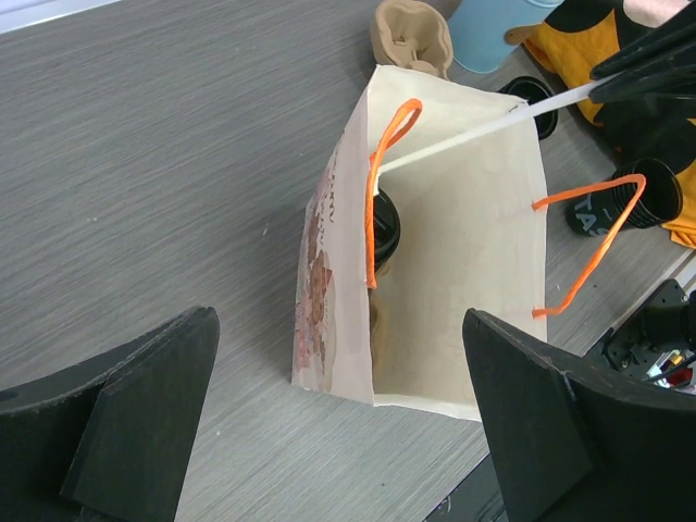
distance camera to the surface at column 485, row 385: 5.0 inches
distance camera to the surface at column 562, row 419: 3.2 inches
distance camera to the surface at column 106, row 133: 18.4 inches
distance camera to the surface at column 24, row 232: 16.6 inches
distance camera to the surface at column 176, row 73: 20.0 inches
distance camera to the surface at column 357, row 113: 10.5 inches
